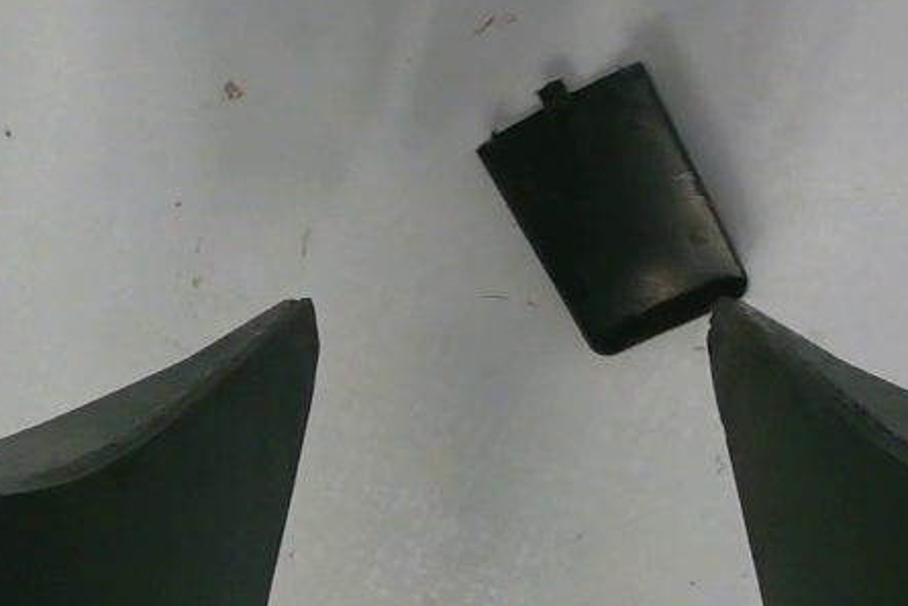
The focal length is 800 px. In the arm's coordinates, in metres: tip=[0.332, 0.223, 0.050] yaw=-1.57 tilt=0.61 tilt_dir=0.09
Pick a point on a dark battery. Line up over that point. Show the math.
Dark battery: at (596, 178)
Where the gripper would land: (521, 258)
Offset right in the image ≈ 0.016 m
Offset up in the image ≈ 0.020 m
Image right, in the arm's axes = (cos(yaw), sin(yaw)) = (cos(-1.57), sin(-1.57)) = (0.001, -1.000)
Image up, in the arm's axes = (-sin(yaw), cos(yaw)) = (1.000, 0.001)
Move = offset right × image right + offset up × image up = 0.016 × (0.001, -1.000) + 0.020 × (1.000, 0.001) = (0.020, -0.016) m
Goal = tip + move = (0.332, 0.223) + (0.020, -0.016) = (0.352, 0.207) m
Distance to move = √(0.020² + (-0.016)²) = 0.026 m
Lined up already (within 0.02 m)? 0.026 ≥ 0.02, so no
